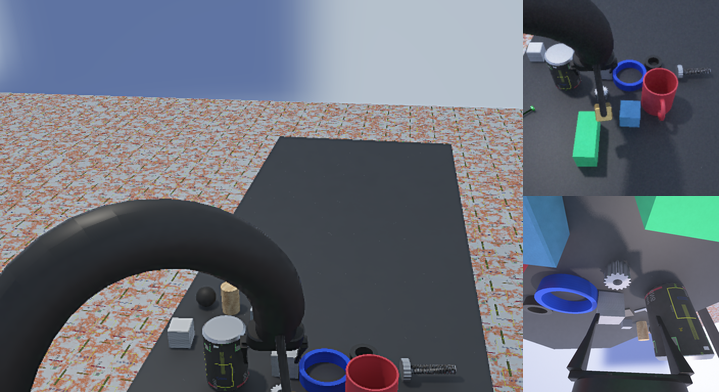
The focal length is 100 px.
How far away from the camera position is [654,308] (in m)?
0.16

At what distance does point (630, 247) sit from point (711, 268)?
0.13m

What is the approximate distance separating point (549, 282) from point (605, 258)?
8.2cm

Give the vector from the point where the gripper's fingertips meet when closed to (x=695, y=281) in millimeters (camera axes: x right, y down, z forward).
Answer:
(116, -52, 27)

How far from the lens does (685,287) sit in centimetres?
18.9

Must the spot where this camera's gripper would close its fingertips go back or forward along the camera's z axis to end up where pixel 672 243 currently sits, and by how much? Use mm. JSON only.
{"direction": "back", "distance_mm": 34}

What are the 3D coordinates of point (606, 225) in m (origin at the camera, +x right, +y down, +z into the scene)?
(-0.013, -0.063, 0.095)

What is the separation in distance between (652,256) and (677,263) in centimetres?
3.9

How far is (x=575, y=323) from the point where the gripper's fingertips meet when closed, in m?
0.27

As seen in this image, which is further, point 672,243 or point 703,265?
point 703,265

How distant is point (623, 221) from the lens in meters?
0.09

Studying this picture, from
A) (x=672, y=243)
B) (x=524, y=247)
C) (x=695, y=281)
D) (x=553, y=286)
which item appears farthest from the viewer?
(x=695, y=281)

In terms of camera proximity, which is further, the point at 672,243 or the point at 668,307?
the point at 668,307

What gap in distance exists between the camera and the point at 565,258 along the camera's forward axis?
124 millimetres

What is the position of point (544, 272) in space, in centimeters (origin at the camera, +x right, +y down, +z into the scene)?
(-10.6, -3.0, 14.2)

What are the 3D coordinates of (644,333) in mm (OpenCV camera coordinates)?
(76, 129, 332)

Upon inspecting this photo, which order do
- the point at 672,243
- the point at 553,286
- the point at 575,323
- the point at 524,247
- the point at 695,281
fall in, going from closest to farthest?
the point at 524,247 → the point at 672,243 → the point at 553,286 → the point at 695,281 → the point at 575,323

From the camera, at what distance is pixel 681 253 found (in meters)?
0.12

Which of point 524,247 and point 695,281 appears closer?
point 524,247

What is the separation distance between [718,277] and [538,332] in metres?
0.61

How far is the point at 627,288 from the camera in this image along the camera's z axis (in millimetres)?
185

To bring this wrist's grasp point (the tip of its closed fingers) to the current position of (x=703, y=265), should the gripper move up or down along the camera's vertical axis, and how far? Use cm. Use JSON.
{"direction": "up", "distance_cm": 7.0}

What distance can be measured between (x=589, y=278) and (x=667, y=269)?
4.52 inches

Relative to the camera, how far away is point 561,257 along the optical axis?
12.3cm

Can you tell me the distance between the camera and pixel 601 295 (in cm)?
18.3

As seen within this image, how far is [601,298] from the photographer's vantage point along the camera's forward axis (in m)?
0.18

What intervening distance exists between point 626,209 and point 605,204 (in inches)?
0.67
